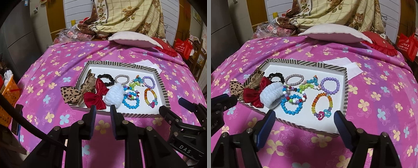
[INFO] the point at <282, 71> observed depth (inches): 14.1
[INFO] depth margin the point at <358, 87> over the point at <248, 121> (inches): 3.9
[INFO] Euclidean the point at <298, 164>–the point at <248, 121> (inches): 7.1
